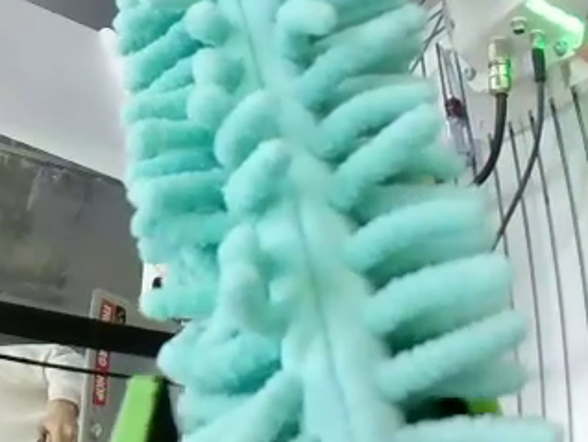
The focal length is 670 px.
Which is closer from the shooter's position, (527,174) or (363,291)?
(363,291)

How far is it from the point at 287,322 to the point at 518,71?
1.906ft

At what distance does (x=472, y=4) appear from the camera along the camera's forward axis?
1.912 feet

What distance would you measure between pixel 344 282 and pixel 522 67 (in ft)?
1.861

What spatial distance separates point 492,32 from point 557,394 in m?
0.324

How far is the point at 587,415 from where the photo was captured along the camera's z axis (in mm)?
491

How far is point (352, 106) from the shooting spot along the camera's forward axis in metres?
0.118

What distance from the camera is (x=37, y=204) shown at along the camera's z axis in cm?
294.4

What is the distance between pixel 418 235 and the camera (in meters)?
0.111

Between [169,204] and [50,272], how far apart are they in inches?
117.83

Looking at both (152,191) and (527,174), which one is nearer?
(152,191)

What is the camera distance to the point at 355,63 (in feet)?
0.398

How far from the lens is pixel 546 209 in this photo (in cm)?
59.7

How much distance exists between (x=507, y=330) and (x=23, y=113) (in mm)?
547

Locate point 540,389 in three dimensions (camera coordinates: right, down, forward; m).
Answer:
(0.213, 0.142, 0.538)

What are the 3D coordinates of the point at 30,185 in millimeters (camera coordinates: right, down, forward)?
(-1212, -161, 2935)

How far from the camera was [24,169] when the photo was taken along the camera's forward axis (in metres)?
2.934

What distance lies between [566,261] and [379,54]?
1.626 ft

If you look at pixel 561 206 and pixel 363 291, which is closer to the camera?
pixel 363 291

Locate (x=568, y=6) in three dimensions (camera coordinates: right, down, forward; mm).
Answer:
(249, -188, 548)

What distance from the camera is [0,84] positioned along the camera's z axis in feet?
1.945
